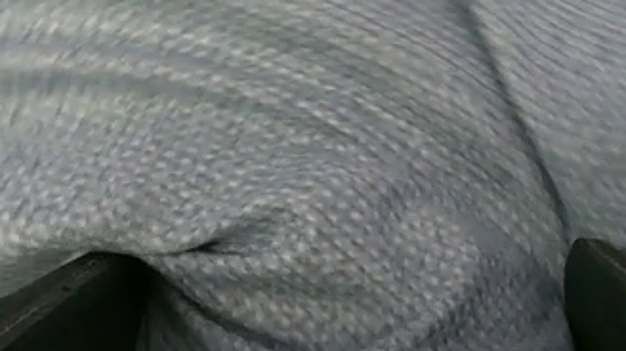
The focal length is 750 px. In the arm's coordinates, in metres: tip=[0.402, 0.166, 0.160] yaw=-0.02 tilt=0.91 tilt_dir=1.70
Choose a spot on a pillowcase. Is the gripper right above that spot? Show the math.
Pillowcase: at (378, 285)
Spot straight below the gripper: (340, 242)
Gap right in the image ≈ 0.009 m
Gap up in the image ≈ -0.006 m
Image right, in the arm's axes = (cos(yaw), sin(yaw)) = (cos(-0.02), sin(-0.02)) = (1.000, -0.020)
Image up, in the arm's axes = (-sin(yaw), cos(yaw)) = (0.020, 1.000)
Move = gap right × image right + gap up × image up = 0.009 × (1.000, -0.020) + (-0.006) × (0.020, 1.000) = (0.009, -0.006) m
Goal = tip + move = (0.402, 0.166) + (0.009, -0.006) = (0.411, 0.160) m
Length of the move = √(0.009² + (-0.006)²) = 0.011 m
Lined up (within 0.02 m)? 0.011 < 0.02, so yes
